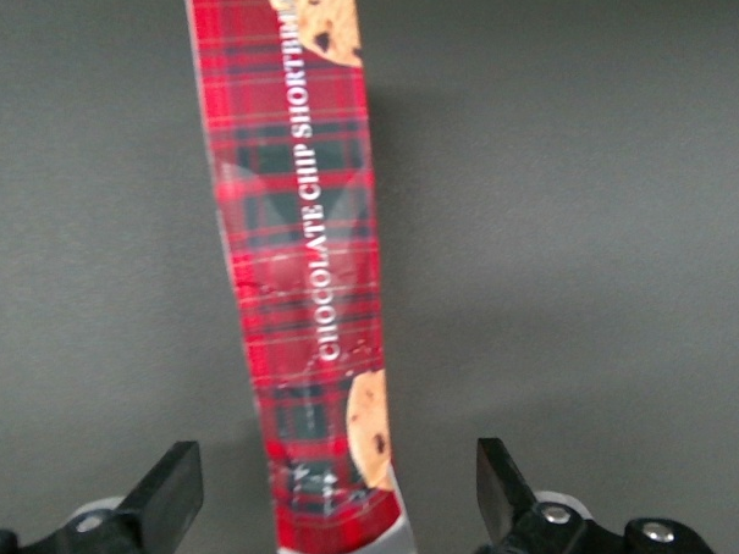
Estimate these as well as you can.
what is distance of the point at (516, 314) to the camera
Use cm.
19.3 cm
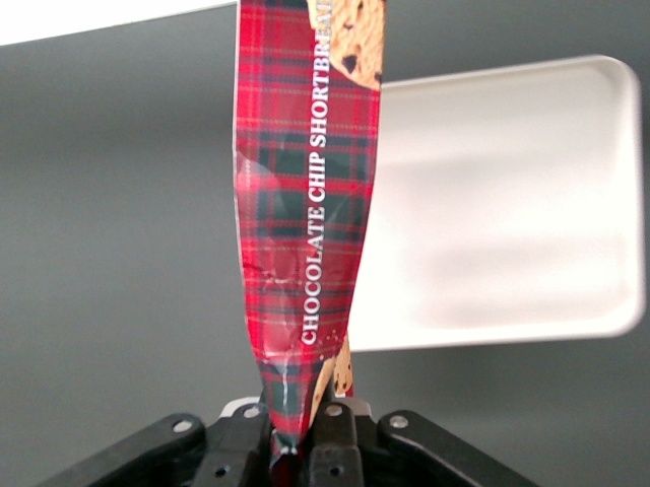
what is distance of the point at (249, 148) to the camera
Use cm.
9.6 cm
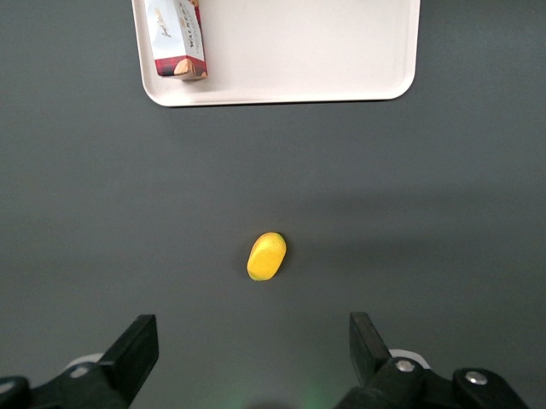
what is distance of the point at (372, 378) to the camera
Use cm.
10.7 cm
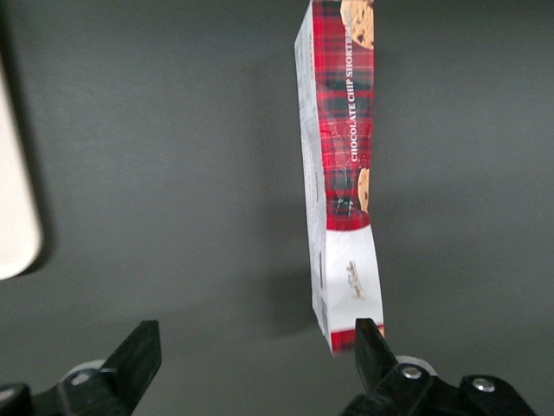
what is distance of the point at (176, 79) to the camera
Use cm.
25.8 cm
